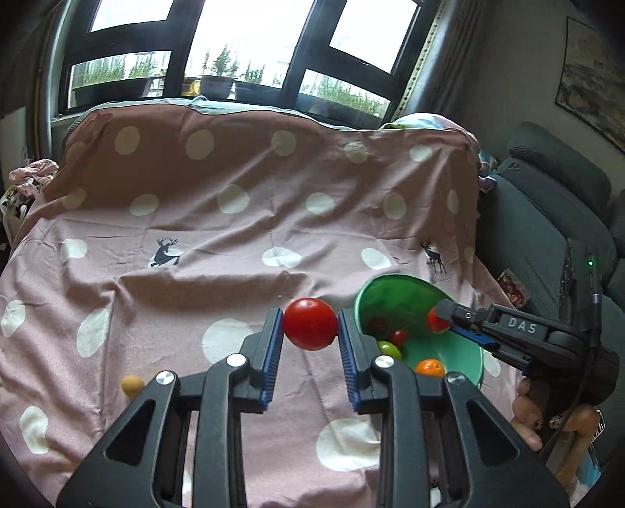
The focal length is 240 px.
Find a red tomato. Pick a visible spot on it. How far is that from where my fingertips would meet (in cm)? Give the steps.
Where the fingertips would meet: at (313, 318), depth ~ 13.1 cm
Red tomato: at (310, 323), depth ~ 11.3 cm
Forward = object depth - fingertip depth = 11.3 - 13.1 = -1.8 cm
Right of the fingertips ~ -0.1 cm
Down from the fingertips ~ -0.2 cm
Straight-line distance = sqrt(forward**2 + right**2 + down**2) = sqrt((-1.8)**2 + (-0.1)**2 + (-0.2)**2) = 1.8 cm
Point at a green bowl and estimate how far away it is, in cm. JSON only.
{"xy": [464, 351], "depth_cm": 28.6}
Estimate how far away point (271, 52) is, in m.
0.863
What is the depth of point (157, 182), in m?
0.429
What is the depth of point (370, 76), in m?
1.042
